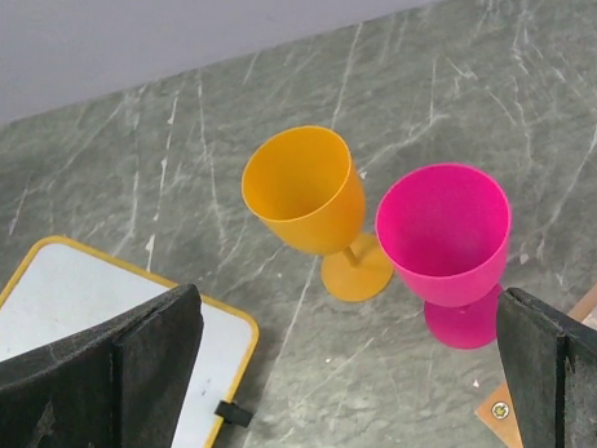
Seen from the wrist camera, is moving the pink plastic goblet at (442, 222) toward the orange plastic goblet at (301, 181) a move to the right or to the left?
left

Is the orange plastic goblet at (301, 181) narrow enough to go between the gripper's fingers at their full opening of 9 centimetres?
yes

